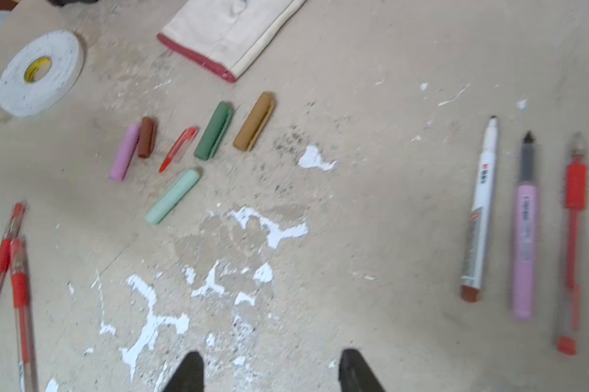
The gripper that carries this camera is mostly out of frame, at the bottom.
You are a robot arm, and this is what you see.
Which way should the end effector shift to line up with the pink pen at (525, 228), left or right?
Right
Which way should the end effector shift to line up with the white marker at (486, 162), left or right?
Right
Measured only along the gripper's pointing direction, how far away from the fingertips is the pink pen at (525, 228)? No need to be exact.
13 cm
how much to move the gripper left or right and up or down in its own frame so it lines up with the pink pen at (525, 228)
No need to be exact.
Right: 16 cm / down: 4 cm
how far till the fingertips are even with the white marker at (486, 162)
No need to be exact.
17 cm
